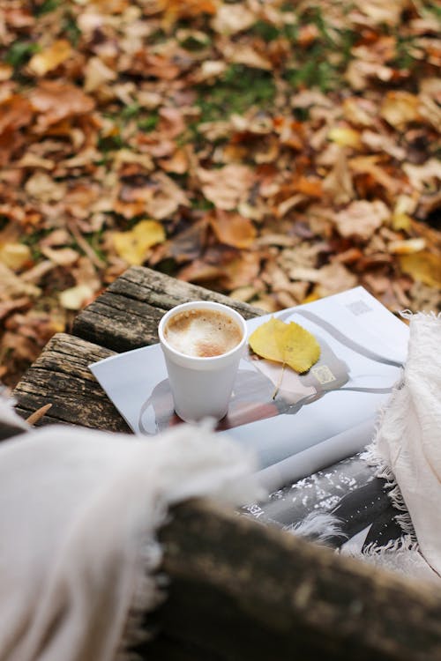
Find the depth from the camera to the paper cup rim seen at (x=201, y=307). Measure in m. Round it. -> 0.75 m
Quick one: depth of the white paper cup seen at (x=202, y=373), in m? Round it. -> 0.70 m
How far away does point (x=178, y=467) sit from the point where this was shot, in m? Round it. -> 0.47 m
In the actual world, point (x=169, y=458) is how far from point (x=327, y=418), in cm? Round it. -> 32 cm
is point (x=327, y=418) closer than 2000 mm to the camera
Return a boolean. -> True
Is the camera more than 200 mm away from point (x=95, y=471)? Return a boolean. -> True
